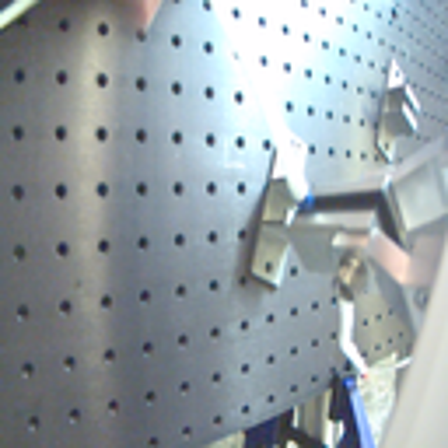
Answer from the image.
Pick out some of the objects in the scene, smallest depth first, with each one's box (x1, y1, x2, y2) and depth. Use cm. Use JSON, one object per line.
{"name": "perforated metal panel", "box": [0, 0, 448, 448], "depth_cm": 21.5}
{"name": "metal bracket", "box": [252, 133, 308, 287], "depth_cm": 26.3}
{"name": "metal bracket", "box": [378, 60, 420, 161], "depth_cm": 34.1}

